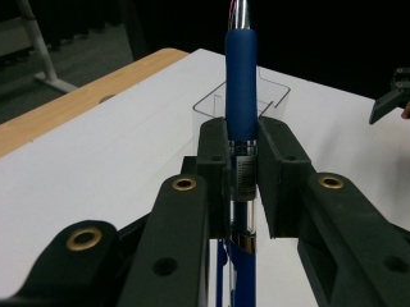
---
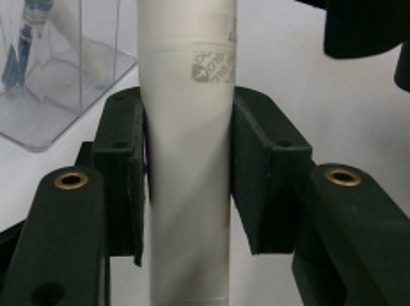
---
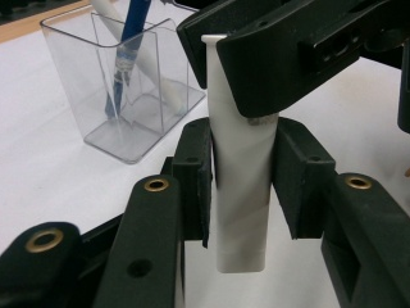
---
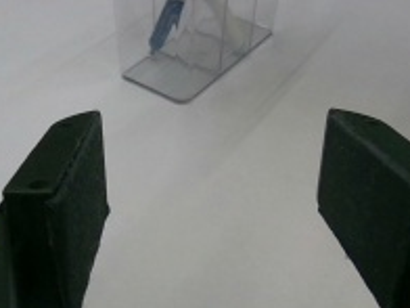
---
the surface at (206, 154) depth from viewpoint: 27.4 centimetres
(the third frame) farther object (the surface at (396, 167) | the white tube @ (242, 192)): the surface at (396, 167)
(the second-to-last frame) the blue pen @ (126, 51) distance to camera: 17.4 centimetres
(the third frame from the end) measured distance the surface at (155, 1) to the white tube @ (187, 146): 3.1 centimetres
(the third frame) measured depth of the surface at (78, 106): 22.0 centimetres
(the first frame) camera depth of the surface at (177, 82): 51.7 centimetres
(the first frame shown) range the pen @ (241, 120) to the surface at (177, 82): 44.4 centimetres
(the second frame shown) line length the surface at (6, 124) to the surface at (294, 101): 21.2 centimetres
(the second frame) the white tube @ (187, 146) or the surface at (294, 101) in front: the white tube @ (187, 146)
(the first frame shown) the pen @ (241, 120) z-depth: 9.4 centimetres
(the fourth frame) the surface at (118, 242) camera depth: 22.5 centimetres
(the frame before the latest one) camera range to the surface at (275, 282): 17.3 centimetres
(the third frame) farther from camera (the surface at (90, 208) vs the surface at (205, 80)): the surface at (90, 208)
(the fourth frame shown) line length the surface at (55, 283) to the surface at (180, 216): 16.1 centimetres
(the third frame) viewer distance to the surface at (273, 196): 21.7 centimetres
